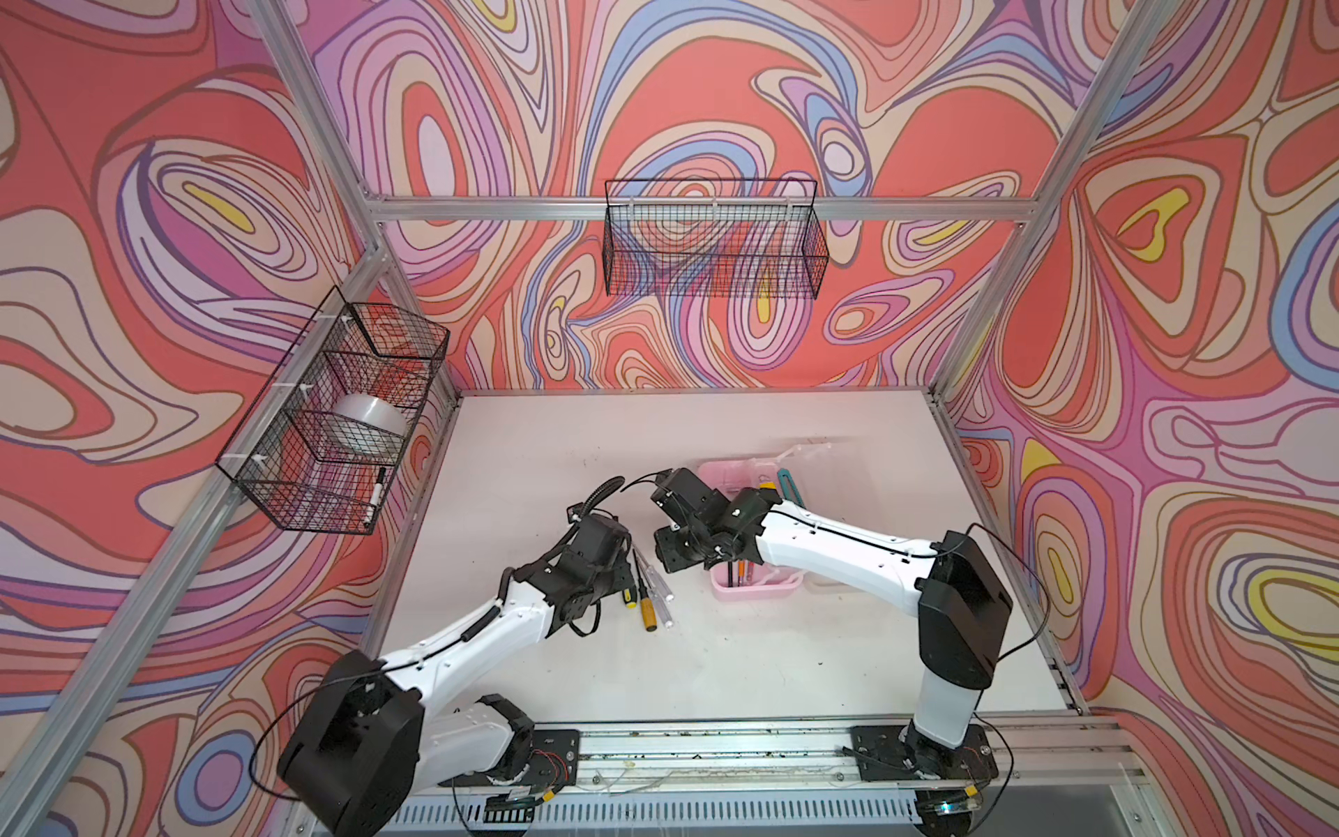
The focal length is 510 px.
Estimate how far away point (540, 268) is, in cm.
103.8
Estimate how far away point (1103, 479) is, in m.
0.795
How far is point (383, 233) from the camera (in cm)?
94.2
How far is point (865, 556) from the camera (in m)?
0.510
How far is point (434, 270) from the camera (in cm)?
103.0
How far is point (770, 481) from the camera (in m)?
0.973
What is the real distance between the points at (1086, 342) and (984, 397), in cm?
29.2
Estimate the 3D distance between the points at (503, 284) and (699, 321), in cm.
42.2
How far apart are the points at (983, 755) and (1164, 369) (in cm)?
59.6
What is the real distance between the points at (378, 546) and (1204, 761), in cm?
129.8
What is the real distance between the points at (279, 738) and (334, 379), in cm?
51.8
